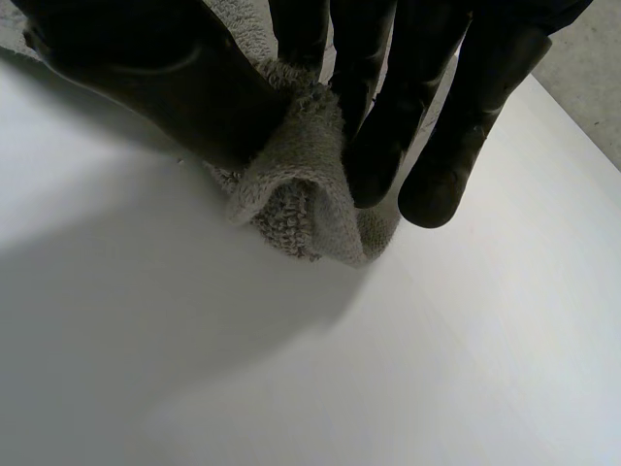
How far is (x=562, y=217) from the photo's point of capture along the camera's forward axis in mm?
324

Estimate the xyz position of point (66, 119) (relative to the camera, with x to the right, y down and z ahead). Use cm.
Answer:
(-8.4, -3.8, 13.2)

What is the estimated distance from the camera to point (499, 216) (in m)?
0.261

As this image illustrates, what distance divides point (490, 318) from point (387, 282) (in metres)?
0.070

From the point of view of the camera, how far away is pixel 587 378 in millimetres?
222

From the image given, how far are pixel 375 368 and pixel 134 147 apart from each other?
12.3 centimetres

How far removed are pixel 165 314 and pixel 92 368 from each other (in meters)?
0.024

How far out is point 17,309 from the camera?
4.10 inches

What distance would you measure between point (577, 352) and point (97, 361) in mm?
257

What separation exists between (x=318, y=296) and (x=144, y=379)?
0.223 feet

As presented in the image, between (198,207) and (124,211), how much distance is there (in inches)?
0.98

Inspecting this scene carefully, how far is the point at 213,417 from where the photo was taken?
0.113 metres

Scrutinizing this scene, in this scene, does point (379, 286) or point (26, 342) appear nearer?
point (26, 342)

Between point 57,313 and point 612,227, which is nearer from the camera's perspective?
point 57,313

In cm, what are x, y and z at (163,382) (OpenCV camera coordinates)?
(-4.2, 4.5, 11.2)

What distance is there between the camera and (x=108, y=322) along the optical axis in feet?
0.367

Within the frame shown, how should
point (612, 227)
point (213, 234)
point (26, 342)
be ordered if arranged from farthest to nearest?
point (612, 227)
point (213, 234)
point (26, 342)

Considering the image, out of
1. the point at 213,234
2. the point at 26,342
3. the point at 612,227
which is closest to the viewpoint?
the point at 26,342

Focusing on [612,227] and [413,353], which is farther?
[612,227]

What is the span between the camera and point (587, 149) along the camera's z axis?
1.679ft

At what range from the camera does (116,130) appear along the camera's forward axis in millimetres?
138

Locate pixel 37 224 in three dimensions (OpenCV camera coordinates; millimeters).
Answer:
(-81, -2, 114)

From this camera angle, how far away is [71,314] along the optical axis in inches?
4.27
